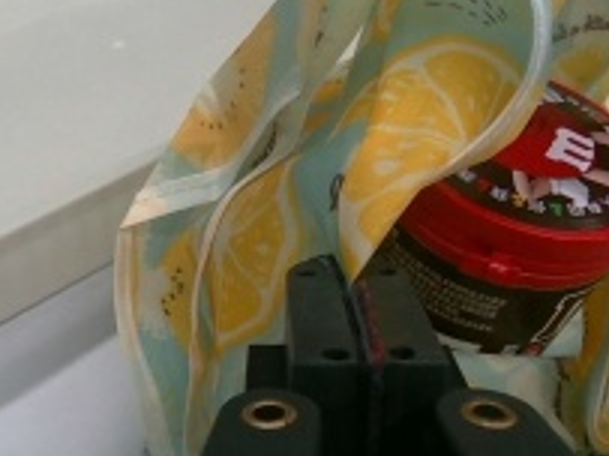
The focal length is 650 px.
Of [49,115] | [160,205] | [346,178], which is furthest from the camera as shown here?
[49,115]

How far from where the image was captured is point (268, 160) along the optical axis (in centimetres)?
13.3

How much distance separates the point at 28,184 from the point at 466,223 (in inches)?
5.79

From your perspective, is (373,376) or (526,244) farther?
(526,244)

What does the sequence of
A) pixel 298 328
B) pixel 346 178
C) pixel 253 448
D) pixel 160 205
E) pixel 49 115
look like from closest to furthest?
1. pixel 253 448
2. pixel 298 328
3. pixel 346 178
4. pixel 160 205
5. pixel 49 115

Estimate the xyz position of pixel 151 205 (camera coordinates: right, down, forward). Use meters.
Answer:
(-0.031, -0.004, 0.130)

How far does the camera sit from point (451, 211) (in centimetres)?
14.2

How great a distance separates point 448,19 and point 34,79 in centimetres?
19.7

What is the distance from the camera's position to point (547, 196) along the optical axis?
0.469ft

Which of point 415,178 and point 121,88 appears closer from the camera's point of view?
point 415,178

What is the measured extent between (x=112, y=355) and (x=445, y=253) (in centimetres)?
9.5

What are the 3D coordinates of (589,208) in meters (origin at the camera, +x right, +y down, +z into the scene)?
(0.061, -0.004, 0.143)

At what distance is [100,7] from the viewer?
30.1cm

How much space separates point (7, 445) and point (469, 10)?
0.460ft

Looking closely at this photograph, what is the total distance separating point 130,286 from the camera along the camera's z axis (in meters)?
0.129

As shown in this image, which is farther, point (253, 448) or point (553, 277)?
point (553, 277)

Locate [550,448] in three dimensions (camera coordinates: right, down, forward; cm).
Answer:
(2.5, 2.2, 6.6)

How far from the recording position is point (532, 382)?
0.168 m

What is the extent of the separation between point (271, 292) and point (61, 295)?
0.086 m

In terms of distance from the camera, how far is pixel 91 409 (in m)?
0.164

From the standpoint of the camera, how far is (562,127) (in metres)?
0.160

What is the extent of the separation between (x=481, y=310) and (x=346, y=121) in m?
0.064

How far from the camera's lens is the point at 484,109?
0.358 ft
